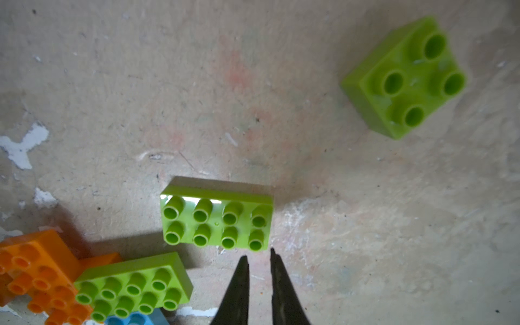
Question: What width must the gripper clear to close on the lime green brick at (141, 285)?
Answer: roughly 1.3 in

